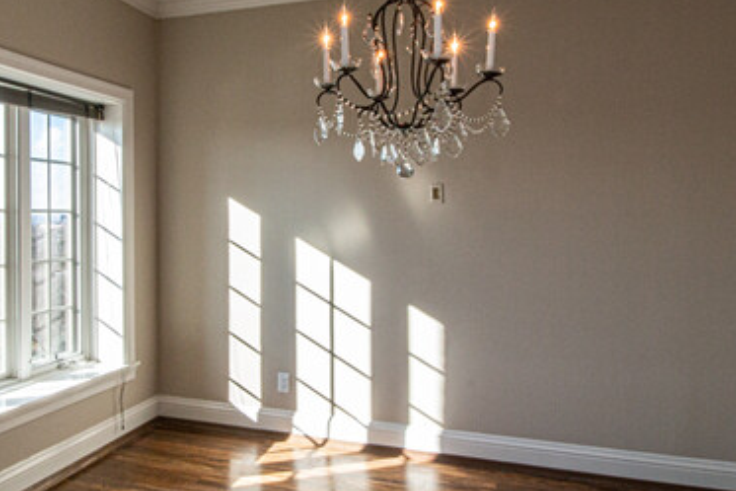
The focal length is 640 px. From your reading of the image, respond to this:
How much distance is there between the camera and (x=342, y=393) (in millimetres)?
4097

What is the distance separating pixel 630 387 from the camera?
3694 millimetres

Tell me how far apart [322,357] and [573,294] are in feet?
5.05

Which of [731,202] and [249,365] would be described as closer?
[731,202]

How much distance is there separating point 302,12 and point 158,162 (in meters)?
1.40

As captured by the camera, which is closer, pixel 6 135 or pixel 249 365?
pixel 6 135

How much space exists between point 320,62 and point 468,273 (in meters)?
1.60

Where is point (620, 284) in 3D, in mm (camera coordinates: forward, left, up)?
(3699, -1353, -218)

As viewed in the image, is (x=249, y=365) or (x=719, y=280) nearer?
(x=719, y=280)

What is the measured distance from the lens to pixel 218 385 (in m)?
4.29

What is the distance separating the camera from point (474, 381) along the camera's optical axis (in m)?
3.88

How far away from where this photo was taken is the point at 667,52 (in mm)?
3631

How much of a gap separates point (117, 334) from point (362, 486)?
1.82 meters

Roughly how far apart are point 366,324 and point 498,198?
109cm

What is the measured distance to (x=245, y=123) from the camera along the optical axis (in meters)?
4.21

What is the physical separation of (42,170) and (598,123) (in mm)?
3154

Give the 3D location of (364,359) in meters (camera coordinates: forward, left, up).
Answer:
(4.04, 0.04, -0.72)

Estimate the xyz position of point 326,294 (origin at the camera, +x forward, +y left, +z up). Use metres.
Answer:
(4.09, 0.28, -0.32)

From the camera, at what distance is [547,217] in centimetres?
378

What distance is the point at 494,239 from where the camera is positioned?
3.84 meters

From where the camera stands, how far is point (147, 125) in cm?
423
